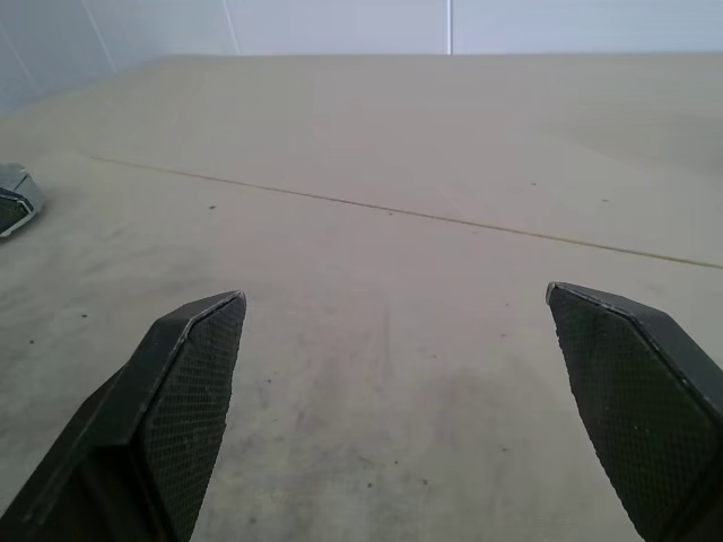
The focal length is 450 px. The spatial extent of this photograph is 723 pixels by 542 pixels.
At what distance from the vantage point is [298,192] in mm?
326

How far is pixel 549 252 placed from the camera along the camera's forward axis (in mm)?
231

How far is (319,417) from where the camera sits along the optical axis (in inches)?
6.95

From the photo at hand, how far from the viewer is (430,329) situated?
20.1 cm

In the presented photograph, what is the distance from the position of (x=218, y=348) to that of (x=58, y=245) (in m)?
0.299

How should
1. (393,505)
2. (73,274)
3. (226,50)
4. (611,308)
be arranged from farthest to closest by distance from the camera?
(226,50), (73,274), (393,505), (611,308)

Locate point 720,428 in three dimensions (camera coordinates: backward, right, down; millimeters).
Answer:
(-56, 46, 20)

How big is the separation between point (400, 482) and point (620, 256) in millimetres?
158

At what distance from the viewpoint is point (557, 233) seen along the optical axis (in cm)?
24.3

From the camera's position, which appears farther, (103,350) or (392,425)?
(103,350)

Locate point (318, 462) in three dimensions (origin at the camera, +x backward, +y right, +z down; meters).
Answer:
(-0.162, -0.014, 0.070)

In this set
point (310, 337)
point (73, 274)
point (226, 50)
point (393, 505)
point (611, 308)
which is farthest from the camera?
point (226, 50)

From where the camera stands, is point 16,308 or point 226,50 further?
point 226,50

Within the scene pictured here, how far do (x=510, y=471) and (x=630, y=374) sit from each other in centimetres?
8.8

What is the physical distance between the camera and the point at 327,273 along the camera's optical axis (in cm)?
24.5

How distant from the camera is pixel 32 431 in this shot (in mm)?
189

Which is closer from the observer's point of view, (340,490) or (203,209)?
(340,490)

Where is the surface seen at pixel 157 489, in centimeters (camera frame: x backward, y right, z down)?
(-6.0, -2.7, 3.0)

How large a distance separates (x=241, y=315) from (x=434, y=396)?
3.92 inches

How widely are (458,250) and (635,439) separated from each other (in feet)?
0.580

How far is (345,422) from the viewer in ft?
0.565

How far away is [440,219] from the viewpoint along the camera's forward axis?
0.269 metres

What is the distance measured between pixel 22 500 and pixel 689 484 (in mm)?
85
